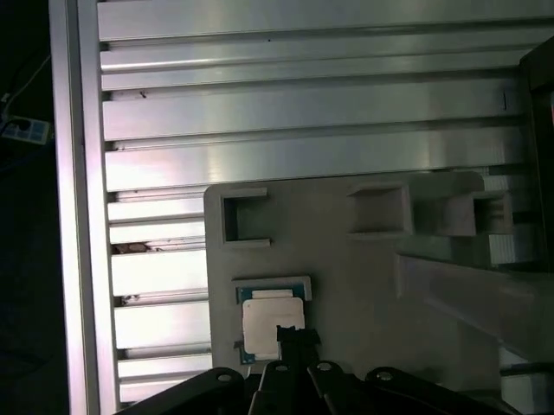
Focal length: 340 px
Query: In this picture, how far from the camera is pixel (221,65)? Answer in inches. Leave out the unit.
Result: 10.6
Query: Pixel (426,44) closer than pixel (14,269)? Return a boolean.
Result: true
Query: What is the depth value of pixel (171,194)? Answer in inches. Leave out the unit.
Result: 10.4
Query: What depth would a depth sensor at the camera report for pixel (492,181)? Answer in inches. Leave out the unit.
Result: 10.7
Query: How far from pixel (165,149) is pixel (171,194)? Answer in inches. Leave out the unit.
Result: 1.4
